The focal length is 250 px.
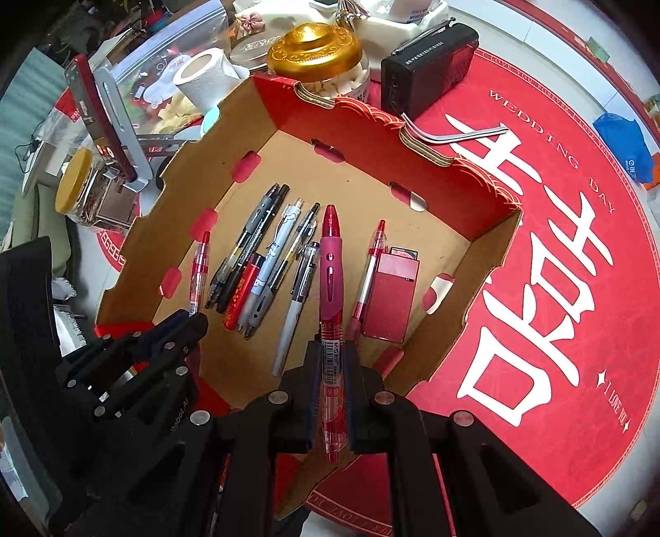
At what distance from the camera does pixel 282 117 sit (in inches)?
8.21

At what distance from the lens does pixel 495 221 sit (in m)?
0.151

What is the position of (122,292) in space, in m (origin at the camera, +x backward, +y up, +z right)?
(-0.187, -0.010, -0.207)

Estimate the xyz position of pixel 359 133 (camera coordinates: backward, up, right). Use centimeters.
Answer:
(-16.9, 11.2, 2.0)

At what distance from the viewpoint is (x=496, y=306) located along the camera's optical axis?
19.9cm

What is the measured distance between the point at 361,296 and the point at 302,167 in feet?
0.458

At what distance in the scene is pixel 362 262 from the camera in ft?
0.716

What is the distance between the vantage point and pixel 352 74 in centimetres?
17.0

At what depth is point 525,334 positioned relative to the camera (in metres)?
0.192

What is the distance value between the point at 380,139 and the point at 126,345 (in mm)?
225

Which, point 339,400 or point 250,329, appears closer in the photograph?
point 339,400

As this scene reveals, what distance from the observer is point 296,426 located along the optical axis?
0.069 meters

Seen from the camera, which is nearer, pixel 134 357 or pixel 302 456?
pixel 134 357

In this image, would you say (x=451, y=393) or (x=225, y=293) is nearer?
(x=451, y=393)

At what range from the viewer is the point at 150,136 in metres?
0.227

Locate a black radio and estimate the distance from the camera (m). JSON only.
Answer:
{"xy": [425, 78], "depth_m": 0.161}

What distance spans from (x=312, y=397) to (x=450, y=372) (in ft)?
0.555

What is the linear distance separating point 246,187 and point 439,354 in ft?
0.765

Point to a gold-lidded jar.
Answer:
(315, 53)

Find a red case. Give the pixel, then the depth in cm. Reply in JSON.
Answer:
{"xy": [390, 297], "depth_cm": 19.2}
